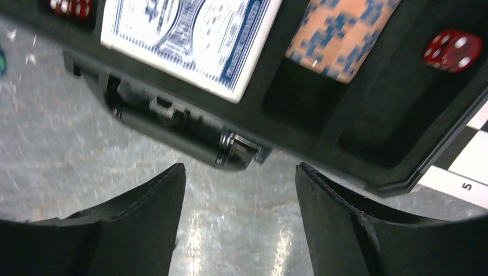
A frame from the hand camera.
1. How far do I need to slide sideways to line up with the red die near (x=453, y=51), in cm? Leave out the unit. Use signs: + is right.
11.2
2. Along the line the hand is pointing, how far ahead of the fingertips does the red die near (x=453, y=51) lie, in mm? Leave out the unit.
36
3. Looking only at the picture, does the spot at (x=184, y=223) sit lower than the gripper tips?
yes
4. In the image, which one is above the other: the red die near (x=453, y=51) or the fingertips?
the red die near (x=453, y=51)
